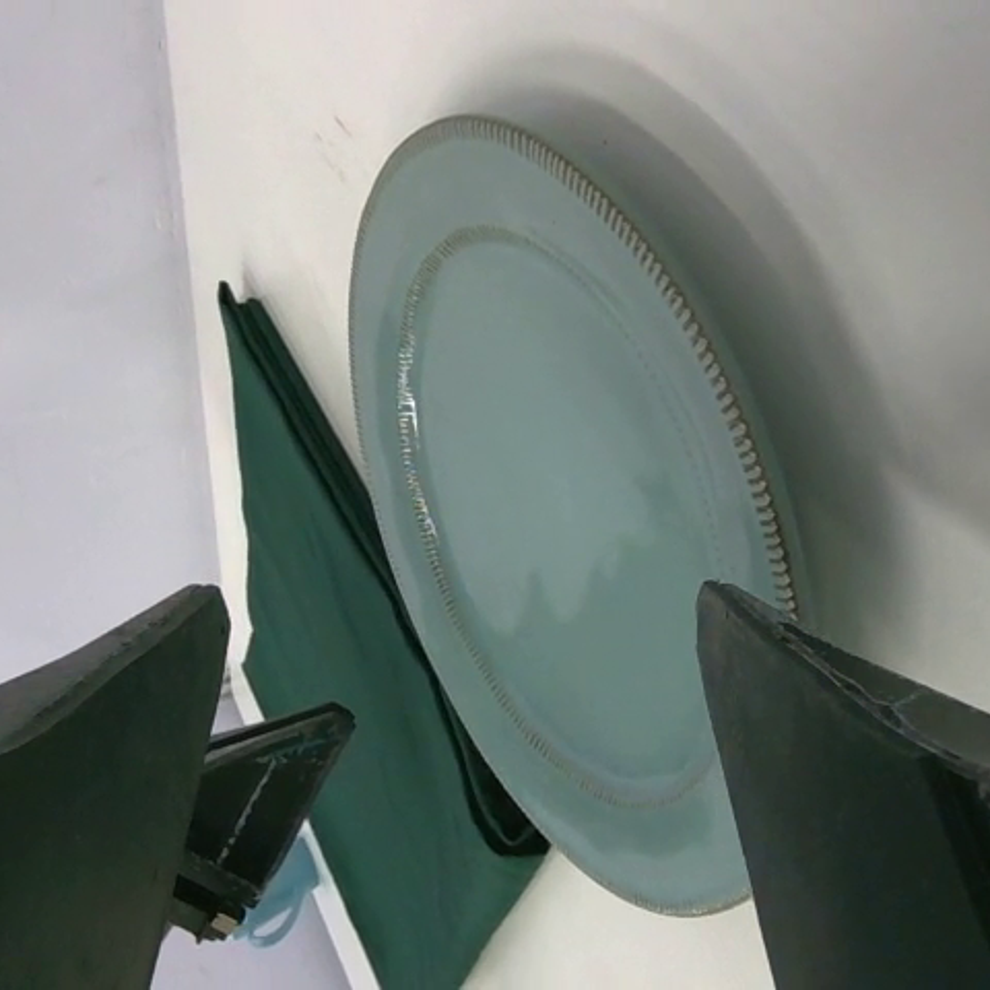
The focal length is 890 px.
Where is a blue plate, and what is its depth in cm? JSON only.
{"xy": [576, 483], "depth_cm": 24.2}
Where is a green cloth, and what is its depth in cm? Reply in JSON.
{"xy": [326, 665], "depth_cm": 59.7}
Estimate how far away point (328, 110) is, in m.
0.335
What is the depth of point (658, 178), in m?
0.187
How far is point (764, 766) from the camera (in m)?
0.116
